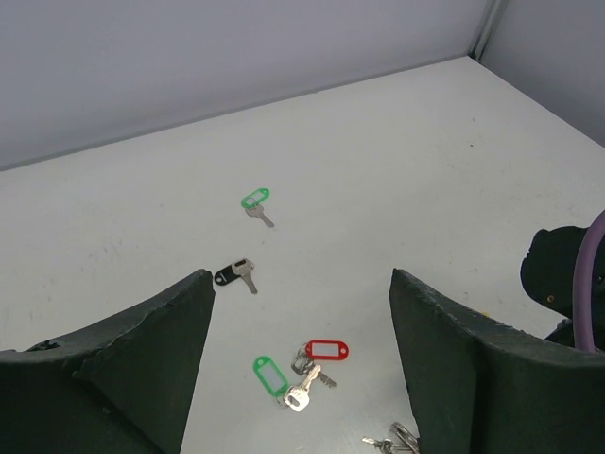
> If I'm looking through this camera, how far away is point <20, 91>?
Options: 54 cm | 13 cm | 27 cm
54 cm
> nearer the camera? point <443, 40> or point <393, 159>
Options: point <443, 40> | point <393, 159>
point <393, 159>
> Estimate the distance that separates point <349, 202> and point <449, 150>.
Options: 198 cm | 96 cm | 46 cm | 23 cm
23 cm
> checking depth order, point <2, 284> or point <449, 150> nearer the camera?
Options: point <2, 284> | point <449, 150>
point <2, 284>
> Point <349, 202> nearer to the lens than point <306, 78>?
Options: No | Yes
Yes
